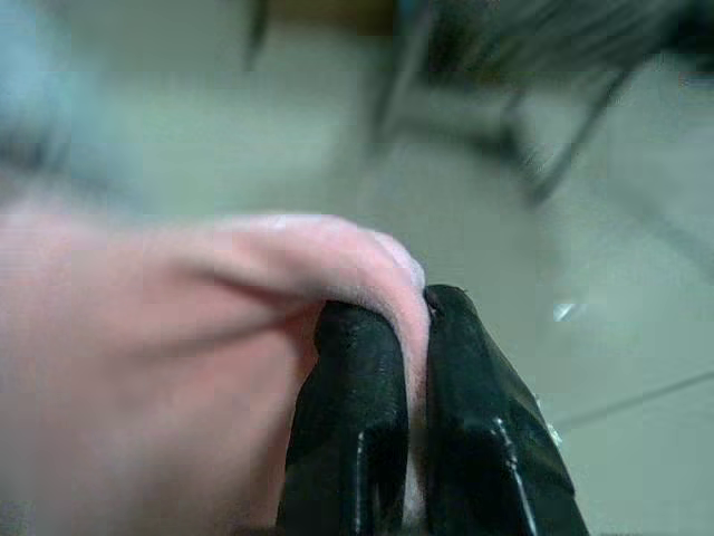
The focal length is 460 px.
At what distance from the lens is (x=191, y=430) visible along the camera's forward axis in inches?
3.95

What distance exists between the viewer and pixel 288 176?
0.826m

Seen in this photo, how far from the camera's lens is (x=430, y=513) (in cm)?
6.5

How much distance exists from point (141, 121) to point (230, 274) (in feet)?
2.898

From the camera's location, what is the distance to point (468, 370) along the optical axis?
0.212ft

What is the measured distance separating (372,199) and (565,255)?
37.6 centimetres

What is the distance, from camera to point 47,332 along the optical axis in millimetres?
114

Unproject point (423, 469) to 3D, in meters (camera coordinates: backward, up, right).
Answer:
(-0.066, -0.030, 0.009)

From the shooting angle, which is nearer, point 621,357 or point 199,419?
point 199,419

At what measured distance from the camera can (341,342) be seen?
0.225 feet

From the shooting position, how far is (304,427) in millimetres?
62

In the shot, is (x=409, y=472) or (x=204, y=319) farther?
(x=204, y=319)

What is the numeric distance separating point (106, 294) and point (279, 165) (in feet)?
2.501

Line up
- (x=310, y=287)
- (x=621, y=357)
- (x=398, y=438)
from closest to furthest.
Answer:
(x=398, y=438)
(x=310, y=287)
(x=621, y=357)

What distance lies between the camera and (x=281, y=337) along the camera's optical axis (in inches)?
3.66

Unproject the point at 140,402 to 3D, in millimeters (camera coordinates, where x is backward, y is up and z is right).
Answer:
(-105, -31, -51)

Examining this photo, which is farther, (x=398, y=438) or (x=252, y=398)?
(x=252, y=398)

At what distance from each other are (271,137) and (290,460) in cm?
88.9

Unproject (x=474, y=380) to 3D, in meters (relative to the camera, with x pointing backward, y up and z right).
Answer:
(-0.063, -0.016, 0.016)

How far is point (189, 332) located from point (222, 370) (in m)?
0.011

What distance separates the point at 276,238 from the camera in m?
0.087

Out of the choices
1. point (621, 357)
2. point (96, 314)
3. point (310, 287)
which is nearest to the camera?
point (310, 287)

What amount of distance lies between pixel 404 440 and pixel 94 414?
0.084 m
